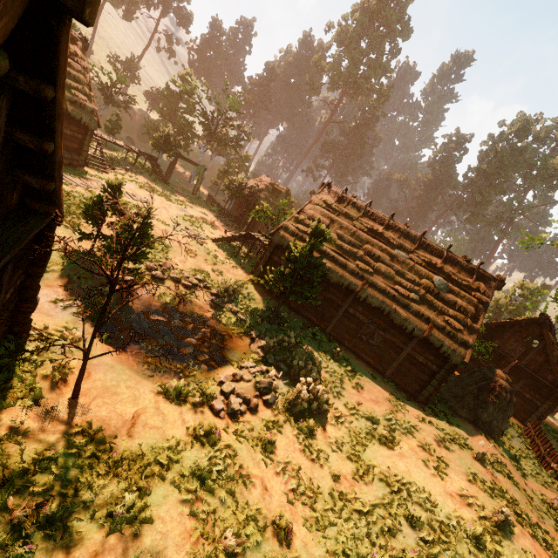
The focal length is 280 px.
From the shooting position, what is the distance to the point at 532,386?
2211 cm

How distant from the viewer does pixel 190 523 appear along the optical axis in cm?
572

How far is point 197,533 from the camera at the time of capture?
5.62 meters

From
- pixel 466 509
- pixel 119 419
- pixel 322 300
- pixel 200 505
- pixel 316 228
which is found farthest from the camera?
pixel 322 300

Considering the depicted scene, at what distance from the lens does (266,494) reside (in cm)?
725

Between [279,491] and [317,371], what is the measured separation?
5.96 m

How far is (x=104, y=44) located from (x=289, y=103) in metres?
45.3

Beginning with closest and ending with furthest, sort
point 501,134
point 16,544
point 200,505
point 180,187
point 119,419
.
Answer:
point 16,544, point 200,505, point 119,419, point 180,187, point 501,134

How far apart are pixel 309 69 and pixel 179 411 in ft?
263

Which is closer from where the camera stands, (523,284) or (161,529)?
(161,529)

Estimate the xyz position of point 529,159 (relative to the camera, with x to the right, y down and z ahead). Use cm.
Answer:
(5638, -2696, 6275)

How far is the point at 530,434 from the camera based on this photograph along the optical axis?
62.8 feet

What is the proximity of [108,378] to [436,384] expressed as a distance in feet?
48.6

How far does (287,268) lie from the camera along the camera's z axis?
691 inches

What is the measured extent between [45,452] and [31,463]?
9.2 inches

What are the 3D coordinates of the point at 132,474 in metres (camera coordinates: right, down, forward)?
(-3.24, 4.32, 6.15)

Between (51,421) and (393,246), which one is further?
(393,246)

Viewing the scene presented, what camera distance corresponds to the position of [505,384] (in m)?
14.4

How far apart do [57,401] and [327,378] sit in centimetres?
1026

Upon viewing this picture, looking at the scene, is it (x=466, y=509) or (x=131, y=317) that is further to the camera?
(x=131, y=317)

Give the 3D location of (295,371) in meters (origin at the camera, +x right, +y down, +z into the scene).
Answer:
(0.74, 4.24, 12.73)

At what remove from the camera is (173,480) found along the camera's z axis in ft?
20.6

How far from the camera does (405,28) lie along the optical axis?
55375 mm
